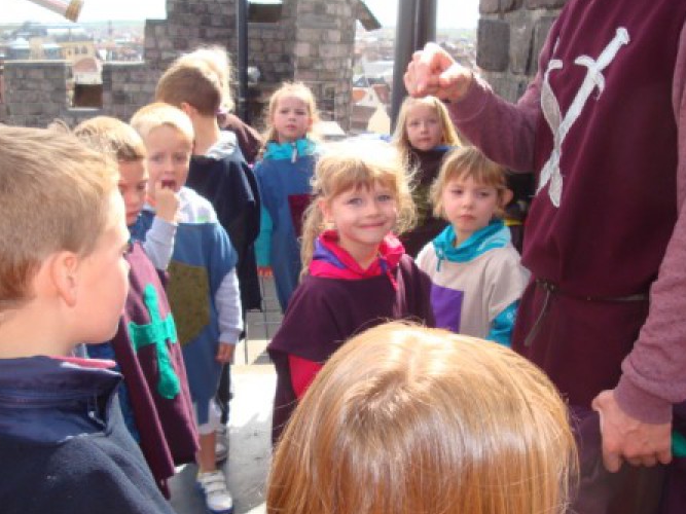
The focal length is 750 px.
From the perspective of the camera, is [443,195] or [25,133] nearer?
[25,133]

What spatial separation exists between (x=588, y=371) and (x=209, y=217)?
166cm

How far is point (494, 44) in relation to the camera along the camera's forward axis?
288 centimetres

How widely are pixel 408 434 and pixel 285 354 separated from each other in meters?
1.32

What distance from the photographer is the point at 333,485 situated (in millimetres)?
899

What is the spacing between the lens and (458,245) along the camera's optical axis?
269cm

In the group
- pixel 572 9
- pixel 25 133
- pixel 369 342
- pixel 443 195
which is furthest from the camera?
pixel 443 195

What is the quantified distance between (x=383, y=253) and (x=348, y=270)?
164 mm

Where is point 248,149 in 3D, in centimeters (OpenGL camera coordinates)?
(-58, 65, -453)

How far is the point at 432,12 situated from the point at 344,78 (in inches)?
234

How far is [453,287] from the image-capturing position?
104 inches

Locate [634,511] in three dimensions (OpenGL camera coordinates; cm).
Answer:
(57, -50, -149)

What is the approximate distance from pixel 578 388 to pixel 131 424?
115 centimetres

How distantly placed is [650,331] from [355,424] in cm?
66

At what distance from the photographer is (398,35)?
3616mm

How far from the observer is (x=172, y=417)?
2.19 m

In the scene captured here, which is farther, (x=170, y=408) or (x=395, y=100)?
(x=395, y=100)

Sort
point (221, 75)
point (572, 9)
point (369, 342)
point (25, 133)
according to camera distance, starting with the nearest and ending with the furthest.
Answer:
point (369, 342)
point (25, 133)
point (572, 9)
point (221, 75)

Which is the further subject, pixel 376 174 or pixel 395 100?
pixel 395 100

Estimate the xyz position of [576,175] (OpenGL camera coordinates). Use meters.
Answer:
(0.46, 0.16, -1.49)

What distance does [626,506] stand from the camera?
1.48m

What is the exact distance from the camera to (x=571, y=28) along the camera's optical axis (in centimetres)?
166

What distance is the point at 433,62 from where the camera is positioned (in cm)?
175
